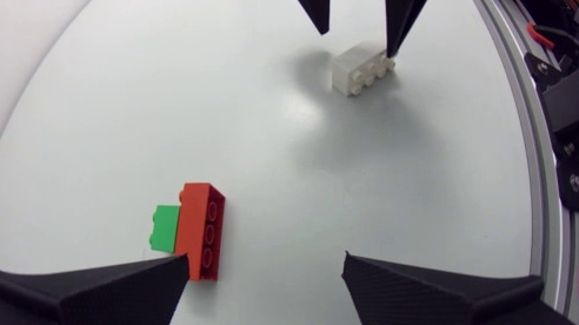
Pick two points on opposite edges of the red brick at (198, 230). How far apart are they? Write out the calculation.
Physical size ≈ 6.3 cm
Edges: (193, 281), (204, 182)
Apparent size = sqrt((204 - 193)^2 + (281 - 182)^2) = 100 px
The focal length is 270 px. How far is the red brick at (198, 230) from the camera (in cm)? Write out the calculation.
Distance from the camera = focal length * physical size / apparent size = 270 * 6.3 / 100 = 17.0 cm
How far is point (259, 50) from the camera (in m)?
0.244
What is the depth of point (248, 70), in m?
0.238
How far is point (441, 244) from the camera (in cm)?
15.5
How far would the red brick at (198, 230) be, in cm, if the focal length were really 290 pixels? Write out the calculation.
Distance from the camera = focal length * physical size / apparent size = 290 * 6.3 / 100 = 18.3 cm
